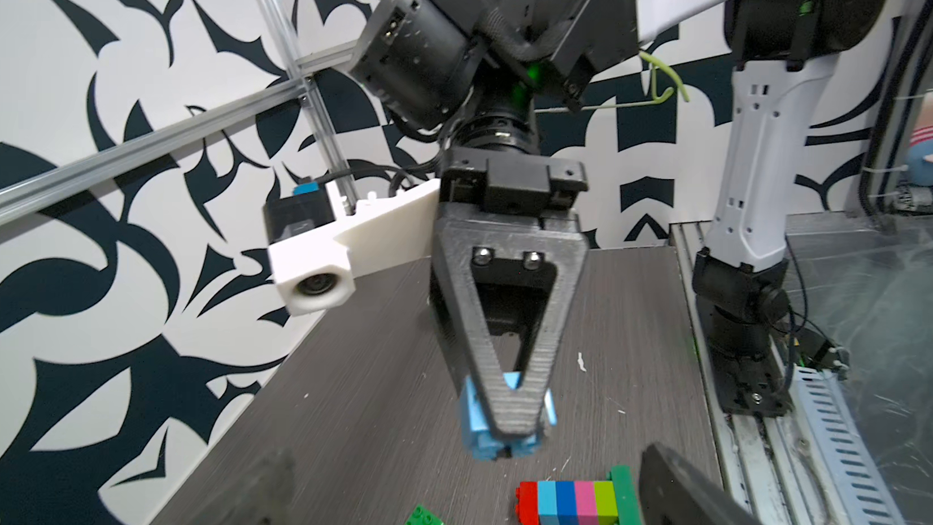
Query: Distance, please: fingertips to the light blue brick at pixel (476, 429). A rough figure will do.
Result: The fingertips are 4 centimetres from the light blue brick at pixel (476, 429).
